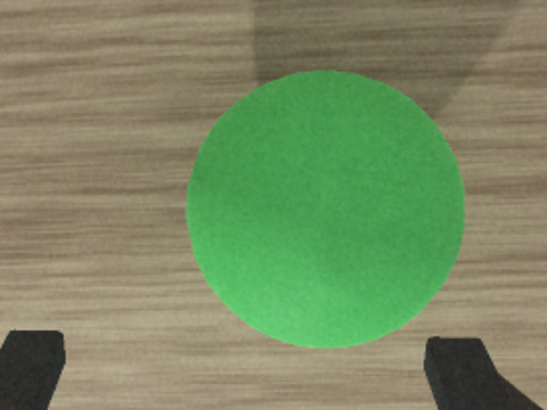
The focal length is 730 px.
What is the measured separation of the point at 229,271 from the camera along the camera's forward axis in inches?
6.24

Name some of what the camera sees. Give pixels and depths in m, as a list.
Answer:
- ball [325, 209]: 0.147 m

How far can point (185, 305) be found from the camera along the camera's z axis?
0.233 m

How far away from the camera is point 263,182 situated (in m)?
0.150

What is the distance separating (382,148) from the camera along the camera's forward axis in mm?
151

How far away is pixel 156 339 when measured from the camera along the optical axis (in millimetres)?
239

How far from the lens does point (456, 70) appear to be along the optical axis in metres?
0.198

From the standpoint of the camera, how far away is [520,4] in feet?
0.625
